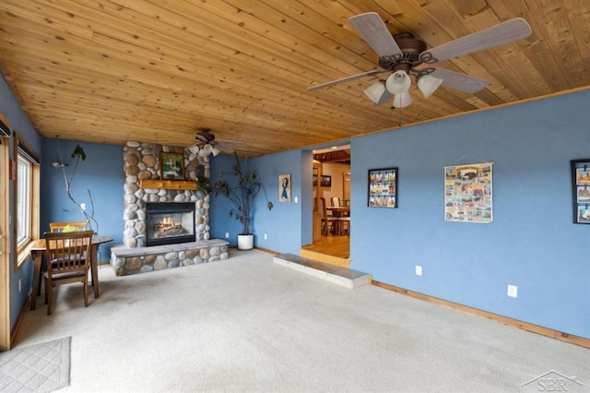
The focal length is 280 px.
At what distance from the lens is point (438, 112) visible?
3422 millimetres

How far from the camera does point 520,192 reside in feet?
9.98

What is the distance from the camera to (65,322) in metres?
3.03

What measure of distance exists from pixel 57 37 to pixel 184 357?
8.32 feet

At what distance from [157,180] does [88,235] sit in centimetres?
241

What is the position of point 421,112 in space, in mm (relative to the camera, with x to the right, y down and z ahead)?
(1531, -1019, 3432)

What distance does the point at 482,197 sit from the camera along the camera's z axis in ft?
10.8

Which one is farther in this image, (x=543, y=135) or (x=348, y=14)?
(x=543, y=135)

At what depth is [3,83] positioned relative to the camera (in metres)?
2.46

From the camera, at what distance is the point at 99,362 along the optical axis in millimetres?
2312

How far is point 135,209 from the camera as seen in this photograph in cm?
563

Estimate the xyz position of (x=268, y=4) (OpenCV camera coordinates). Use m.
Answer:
(-0.14, -1.06, 1.56)

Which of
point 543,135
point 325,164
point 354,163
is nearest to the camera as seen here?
point 543,135

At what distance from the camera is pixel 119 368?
87.7 inches

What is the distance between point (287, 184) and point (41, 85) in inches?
171

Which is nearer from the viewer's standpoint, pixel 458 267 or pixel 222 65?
pixel 222 65

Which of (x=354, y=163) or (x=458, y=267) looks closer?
(x=458, y=267)

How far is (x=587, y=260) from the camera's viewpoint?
2.67 m

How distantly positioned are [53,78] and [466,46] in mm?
3250

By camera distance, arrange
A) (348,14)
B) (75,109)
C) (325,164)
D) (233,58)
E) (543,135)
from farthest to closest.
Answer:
(325,164) > (75,109) > (543,135) > (233,58) > (348,14)

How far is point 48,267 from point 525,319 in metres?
5.23

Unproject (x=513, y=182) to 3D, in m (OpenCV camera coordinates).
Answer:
(2.37, -0.16, 3.09)

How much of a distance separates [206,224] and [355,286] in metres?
3.78
